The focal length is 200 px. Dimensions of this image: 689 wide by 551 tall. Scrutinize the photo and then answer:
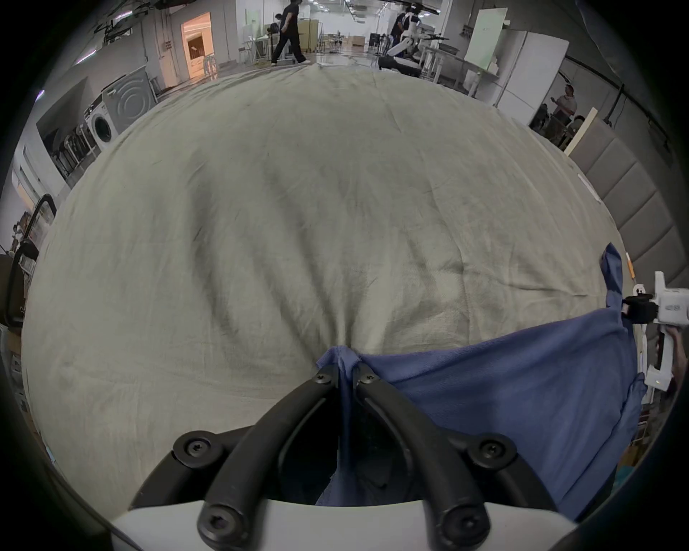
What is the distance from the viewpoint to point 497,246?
0.14m

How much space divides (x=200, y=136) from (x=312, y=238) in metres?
0.24

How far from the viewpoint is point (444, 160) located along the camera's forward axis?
185 mm

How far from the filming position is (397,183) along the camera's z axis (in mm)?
156

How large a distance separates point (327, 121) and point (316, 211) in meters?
0.16

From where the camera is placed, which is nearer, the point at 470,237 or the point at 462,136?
the point at 470,237

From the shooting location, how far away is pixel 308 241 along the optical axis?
5.01 inches

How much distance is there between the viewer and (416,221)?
141 millimetres

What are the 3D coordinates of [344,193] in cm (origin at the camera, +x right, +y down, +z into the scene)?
(0.0, -6.2, 14.4)

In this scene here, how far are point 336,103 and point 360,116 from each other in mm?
62

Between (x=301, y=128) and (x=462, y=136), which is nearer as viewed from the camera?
(x=301, y=128)

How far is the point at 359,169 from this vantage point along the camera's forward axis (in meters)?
0.16

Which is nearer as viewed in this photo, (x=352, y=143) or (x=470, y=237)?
(x=470, y=237)

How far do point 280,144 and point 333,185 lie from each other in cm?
8.7

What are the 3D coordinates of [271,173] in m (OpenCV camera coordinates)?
(-0.060, -0.084, 0.148)

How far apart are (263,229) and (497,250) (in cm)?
18.4

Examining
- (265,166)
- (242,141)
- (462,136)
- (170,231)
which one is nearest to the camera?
(170,231)

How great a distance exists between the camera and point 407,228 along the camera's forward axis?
0.451 feet

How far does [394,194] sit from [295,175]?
0.262 ft

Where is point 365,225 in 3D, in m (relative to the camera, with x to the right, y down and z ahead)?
(0.014, -0.034, 0.136)

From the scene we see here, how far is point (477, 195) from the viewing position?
166 mm

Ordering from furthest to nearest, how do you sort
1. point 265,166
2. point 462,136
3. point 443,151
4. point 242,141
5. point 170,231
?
point 462,136 → point 443,151 → point 242,141 → point 265,166 → point 170,231

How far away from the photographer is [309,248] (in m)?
0.13
